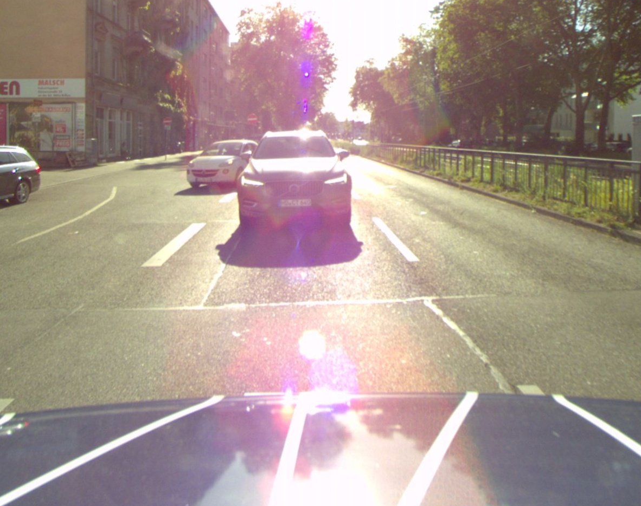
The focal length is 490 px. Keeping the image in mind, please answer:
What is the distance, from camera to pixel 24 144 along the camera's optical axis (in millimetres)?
25878

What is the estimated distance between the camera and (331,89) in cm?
6530

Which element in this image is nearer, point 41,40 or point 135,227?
point 135,227

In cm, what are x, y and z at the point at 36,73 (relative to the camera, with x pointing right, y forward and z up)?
(-1529, 2459, 943)

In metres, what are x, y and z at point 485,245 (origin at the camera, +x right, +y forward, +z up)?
(2.37, 7.40, 0.14)

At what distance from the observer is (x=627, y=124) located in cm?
6444

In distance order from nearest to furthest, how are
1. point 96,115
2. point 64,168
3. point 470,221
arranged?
point 470,221 → point 64,168 → point 96,115

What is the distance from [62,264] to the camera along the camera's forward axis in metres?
6.91

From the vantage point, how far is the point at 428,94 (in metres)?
73.6

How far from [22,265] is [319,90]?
218 ft

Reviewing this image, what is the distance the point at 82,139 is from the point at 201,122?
29886mm

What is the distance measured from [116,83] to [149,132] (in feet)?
24.4

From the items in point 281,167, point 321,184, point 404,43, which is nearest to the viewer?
point 321,184

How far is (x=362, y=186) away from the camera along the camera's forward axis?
15693 mm

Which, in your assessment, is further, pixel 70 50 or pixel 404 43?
pixel 404 43

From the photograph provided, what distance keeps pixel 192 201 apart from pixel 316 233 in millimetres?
5696

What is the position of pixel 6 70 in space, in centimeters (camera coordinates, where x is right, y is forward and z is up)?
(-1699, 2463, 969)

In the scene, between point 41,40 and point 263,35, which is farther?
point 263,35

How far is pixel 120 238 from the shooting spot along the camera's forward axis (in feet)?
28.0

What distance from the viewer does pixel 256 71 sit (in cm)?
5738

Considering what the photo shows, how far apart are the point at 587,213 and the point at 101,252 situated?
798 centimetres

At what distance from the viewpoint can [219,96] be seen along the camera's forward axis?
64.2 meters

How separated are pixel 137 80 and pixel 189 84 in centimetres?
1533
